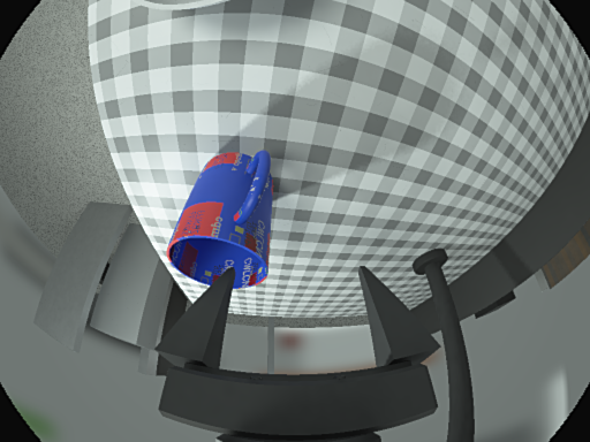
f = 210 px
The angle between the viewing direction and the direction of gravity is 49 deg.
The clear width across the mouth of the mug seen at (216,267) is 0.089 meters.
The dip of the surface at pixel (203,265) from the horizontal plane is 90 deg.
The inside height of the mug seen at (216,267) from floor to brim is 0.111 meters.
